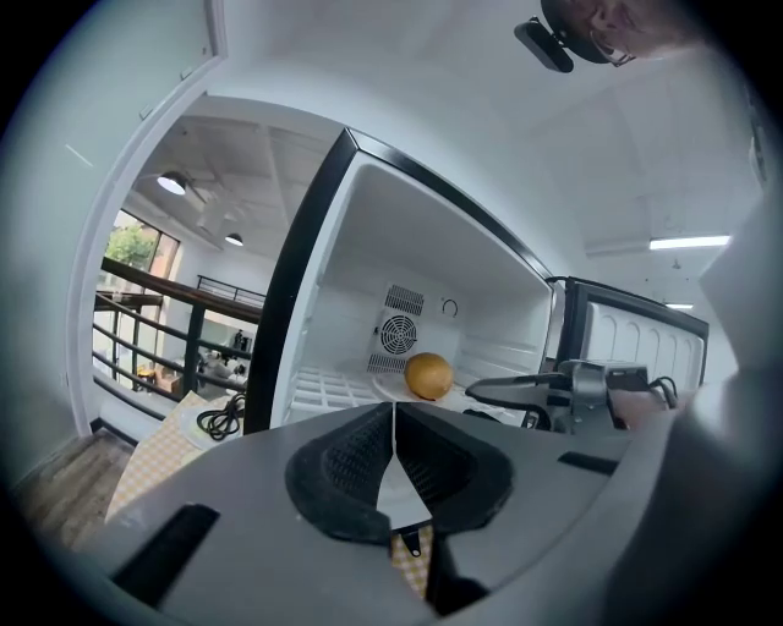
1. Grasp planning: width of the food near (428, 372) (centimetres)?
Roughly 7.3 cm
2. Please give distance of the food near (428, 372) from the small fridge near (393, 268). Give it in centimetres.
Roughly 22.3 cm
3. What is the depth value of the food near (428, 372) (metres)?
Roughly 0.251 m
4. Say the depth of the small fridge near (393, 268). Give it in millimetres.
Roughly 377 mm
